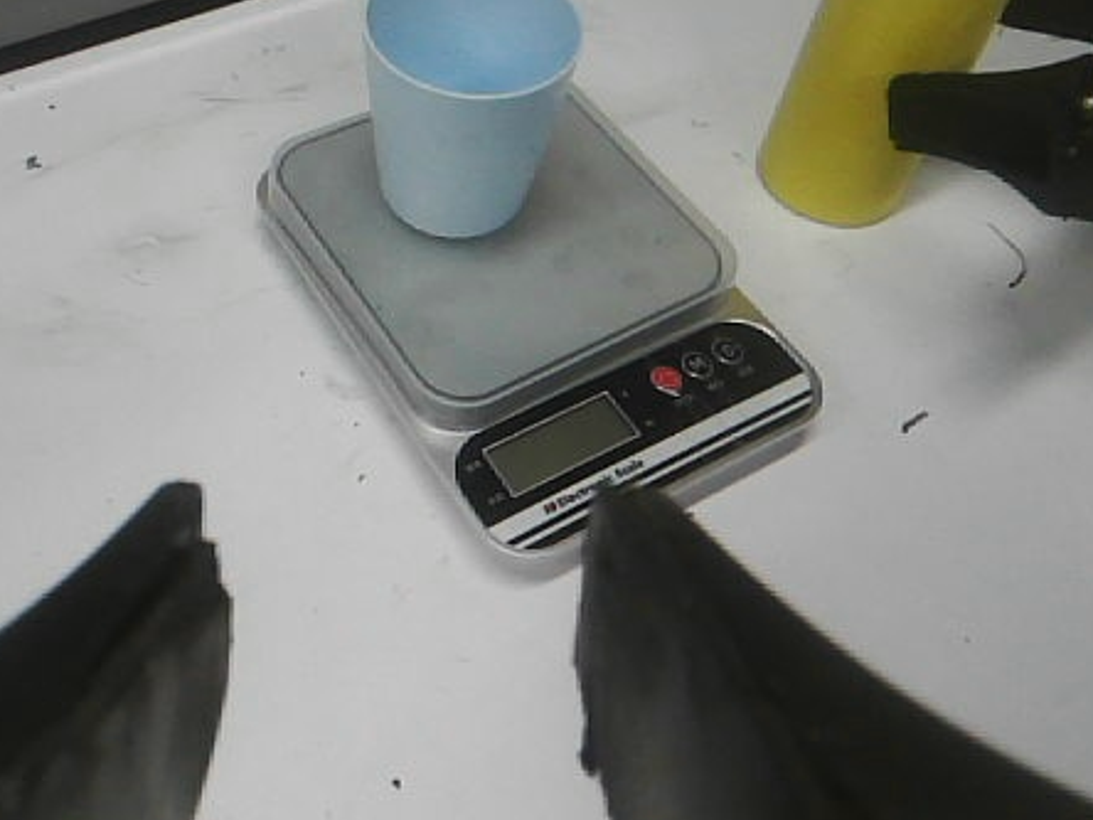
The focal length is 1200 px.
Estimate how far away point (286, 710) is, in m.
0.376
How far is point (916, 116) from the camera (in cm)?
44.0
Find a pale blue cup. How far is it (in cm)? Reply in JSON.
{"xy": [473, 38], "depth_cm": 44.1}
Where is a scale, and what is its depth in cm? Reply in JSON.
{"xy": [572, 353], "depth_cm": 42.7}
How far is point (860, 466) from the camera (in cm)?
44.7
